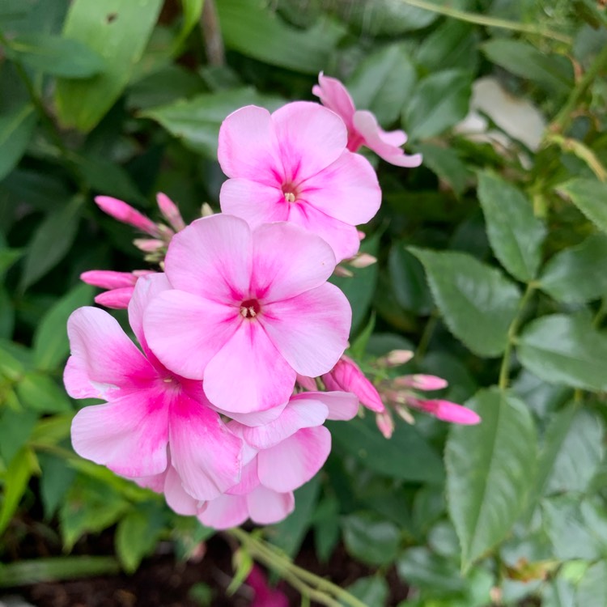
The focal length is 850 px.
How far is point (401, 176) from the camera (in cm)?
25.2
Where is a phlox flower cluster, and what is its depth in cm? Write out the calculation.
Position in the image: (239, 320)
Edges: (164, 495), (336, 81)
Apparent size = sqrt((336 - 164)^2 + (495 - 81)^2) = 448 px
Physical size ≈ 7.6 cm
Depth = focal length * physical size / apparent size = 850 * 7.6 / 448 = 14.4 cm
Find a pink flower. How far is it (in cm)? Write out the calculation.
Position in the image: (143, 405)
Edges: (74, 312), (214, 497)
Apparent size = sqrt((214 - 74)^2 + (497 - 312)^2) = 232 px
Physical size ≈ 3.9 cm
Depth = focal length * physical size / apparent size = 850 * 3.9 / 232 = 14.3 cm
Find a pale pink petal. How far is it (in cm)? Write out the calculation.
Position in the image: (202, 449)
Edges: (180, 393), (220, 494)
Apparent size = sqrt((220 - 180)^2 + (494 - 393)^2) = 109 px
Physical size ≈ 1.8 cm
Depth = focal length * physical size / apparent size = 850 * 1.8 / 109 = 14.0 cm
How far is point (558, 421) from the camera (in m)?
0.215
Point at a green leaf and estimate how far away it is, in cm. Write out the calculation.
Position in the image: (489, 470)
Edges: (466, 567), (503, 392)
Apparent size = sqrt((503 - 466)^2 + (567 - 392)^2) = 179 px
Physical size ≈ 3.9 cm
Depth = focal length * physical size / apparent size = 850 * 3.9 / 179 = 18.5 cm
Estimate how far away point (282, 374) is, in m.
0.141
